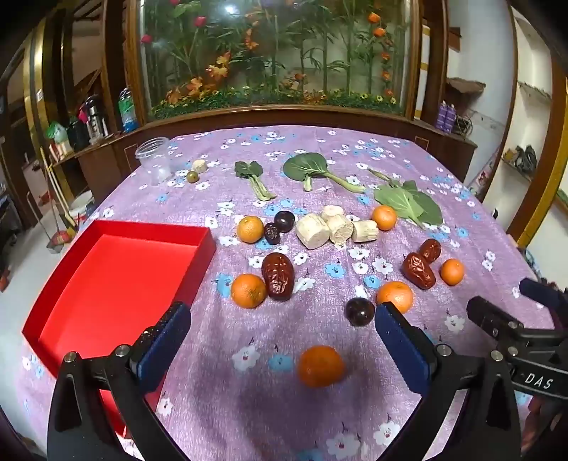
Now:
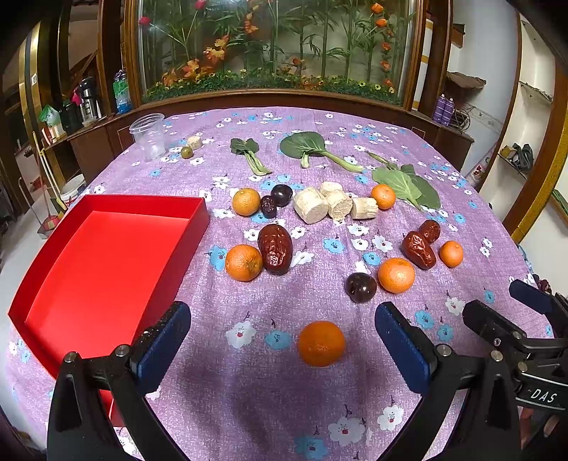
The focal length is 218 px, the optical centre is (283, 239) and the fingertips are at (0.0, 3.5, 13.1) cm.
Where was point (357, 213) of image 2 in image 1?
[358, 237]
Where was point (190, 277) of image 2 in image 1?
[198, 304]
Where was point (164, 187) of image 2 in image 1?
[171, 213]
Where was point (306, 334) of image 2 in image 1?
[306, 358]
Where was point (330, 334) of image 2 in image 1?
[329, 358]
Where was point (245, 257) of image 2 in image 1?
[249, 286]
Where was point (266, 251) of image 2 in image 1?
[269, 279]
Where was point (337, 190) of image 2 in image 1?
[338, 215]
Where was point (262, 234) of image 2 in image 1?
[265, 263]
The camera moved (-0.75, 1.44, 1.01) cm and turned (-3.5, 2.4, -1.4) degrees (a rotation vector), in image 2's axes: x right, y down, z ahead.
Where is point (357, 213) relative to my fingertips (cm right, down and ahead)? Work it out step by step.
In image 1: (358, 237)
Lens distortion: too large to triangulate
Depth ≈ 24.6 cm
Right of the camera ≈ 8.7 cm
Down from the camera ≈ -3.0 cm
Offset = (right, down, depth) - fingertips = (8.7, -3.0, 24.6) - (0.0, 3.5, 13.1) = (8.7, -6.5, 11.5) cm
Between the fingers? no
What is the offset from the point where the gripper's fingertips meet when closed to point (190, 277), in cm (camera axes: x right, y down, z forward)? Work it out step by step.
In image 1: (198, 304)
Lens distortion: too large to triangulate
Depth ≈ 19.0 cm
Right of the camera ≈ -8.8 cm
Down from the camera ≈ 3.6 cm
Offset = (right, down, depth) - fingertips = (-8.8, 3.6, 19.0) - (0.0, 3.5, 13.1) = (-8.8, 0.1, 5.9) cm
Between the fingers? no
